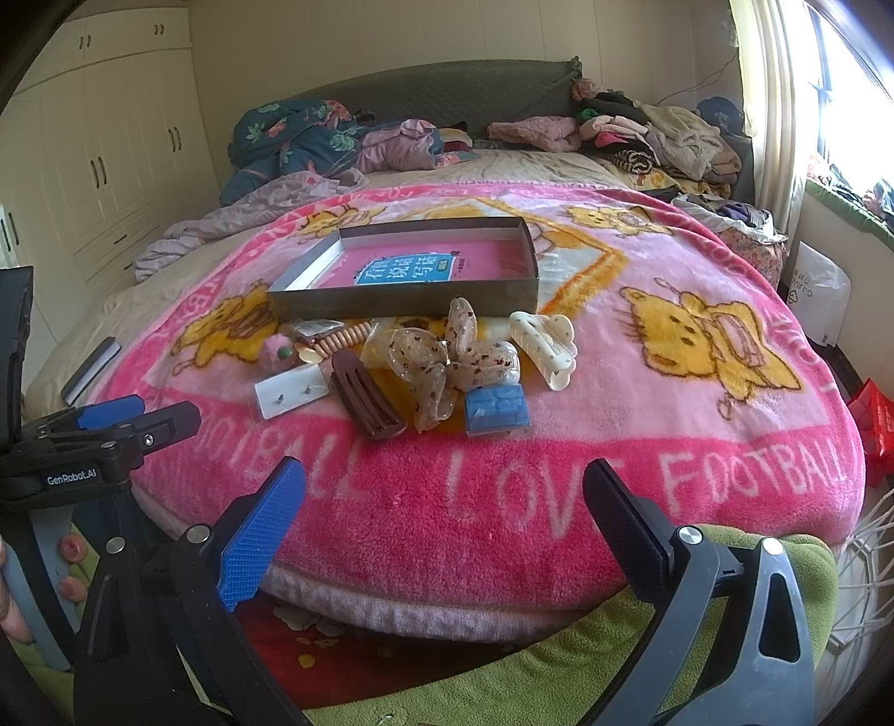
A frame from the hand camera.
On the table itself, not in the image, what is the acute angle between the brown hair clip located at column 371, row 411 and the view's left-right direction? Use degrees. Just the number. 54
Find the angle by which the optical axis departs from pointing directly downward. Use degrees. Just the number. 47
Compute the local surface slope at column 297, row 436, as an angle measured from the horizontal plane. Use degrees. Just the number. 0
